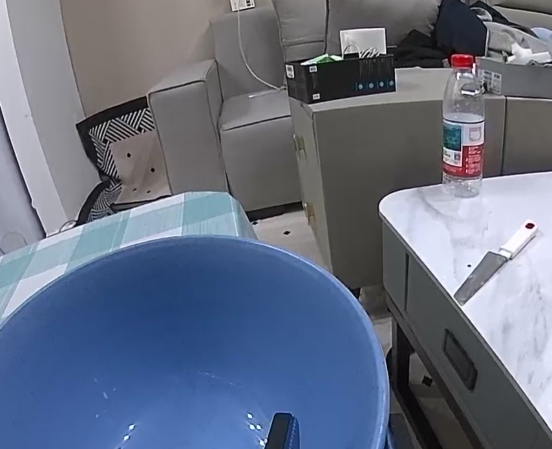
How far back from the lens is the point at (x=422, y=427)? The scene depth at the point at (x=422, y=427) is 633 mm.
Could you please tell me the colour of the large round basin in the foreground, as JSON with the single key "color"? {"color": "blue"}
the depth at the knife seen at (x=497, y=260)? The range from the camera to the knife seen at (x=497, y=260) is 453 mm.
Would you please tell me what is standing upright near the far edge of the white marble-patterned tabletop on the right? a plastic bottle
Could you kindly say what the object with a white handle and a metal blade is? a knife
Depth check: which is nearer the camera, the point at (x=47, y=64) or the point at (x=434, y=360)? Checking the point at (x=47, y=64) against the point at (x=434, y=360), the one with less depth is the point at (x=434, y=360).
